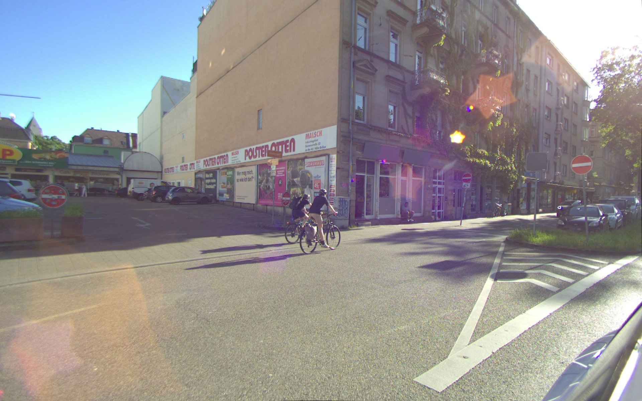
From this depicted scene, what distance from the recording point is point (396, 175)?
18.8 meters

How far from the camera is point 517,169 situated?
2995cm

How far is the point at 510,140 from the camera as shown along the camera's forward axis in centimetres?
2896

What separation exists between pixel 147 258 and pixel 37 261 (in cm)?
220

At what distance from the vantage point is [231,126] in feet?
87.2

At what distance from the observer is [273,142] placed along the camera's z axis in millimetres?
20622

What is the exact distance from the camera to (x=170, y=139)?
46.8m

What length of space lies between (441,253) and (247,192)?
54.9 feet

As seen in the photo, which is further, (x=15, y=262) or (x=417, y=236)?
(x=417, y=236)

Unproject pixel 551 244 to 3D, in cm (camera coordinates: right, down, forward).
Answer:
(752, 146, 1062)

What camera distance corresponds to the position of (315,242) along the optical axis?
9570mm

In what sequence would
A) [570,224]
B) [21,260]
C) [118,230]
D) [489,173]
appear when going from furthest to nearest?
[489,173] > [570,224] > [118,230] > [21,260]

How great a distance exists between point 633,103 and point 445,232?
1296 inches

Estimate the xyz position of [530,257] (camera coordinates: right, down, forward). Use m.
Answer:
(5.58, 1.51, 8.64)

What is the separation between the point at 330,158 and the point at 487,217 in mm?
15357

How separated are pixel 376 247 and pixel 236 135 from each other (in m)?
18.5

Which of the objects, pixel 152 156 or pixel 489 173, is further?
pixel 152 156

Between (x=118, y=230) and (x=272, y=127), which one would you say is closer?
(x=118, y=230)

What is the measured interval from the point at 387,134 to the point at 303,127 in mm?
4507

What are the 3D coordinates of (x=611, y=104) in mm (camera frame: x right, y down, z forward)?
(29948, -9014, 33751)

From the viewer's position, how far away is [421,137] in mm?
19663

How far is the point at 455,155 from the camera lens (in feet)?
73.5

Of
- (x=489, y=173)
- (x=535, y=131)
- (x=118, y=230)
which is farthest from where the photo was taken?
(x=535, y=131)
